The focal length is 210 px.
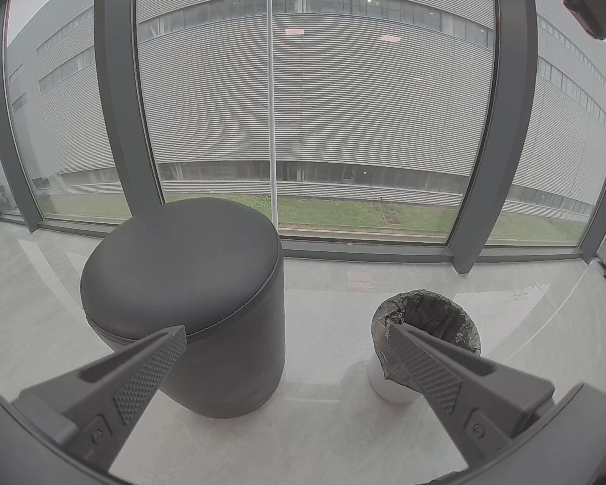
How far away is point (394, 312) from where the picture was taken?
0.43 metres

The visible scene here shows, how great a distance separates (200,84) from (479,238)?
1.22 m

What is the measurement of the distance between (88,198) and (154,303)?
1.29m

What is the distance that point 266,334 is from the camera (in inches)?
10.98

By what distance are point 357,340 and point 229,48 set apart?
102.9 cm

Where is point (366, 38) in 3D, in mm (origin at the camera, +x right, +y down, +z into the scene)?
(219, -643, 495)

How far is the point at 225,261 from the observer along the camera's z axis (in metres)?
0.25

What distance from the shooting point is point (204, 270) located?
0.24 meters

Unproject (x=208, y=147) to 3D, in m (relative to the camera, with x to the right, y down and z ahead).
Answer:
(-0.362, -0.364, 0.729)

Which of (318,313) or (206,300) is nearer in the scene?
(206,300)

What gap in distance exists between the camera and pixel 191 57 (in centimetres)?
51.9

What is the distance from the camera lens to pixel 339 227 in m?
0.93

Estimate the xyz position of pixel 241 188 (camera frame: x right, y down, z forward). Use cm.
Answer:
(-25.2, -22.2, 83.4)

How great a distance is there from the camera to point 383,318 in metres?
0.42

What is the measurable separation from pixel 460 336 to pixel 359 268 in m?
0.50

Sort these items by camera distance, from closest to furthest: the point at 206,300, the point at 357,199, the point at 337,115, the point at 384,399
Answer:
the point at 206,300
the point at 384,399
the point at 337,115
the point at 357,199

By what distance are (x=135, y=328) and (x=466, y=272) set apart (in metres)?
1.14

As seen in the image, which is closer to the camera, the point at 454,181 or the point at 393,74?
the point at 393,74

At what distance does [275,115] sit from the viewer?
0.69 meters

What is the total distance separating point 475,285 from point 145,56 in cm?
162.9

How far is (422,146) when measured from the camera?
27.87 inches

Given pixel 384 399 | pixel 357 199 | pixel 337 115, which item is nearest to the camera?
pixel 384 399

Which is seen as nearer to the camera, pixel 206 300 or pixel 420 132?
pixel 206 300
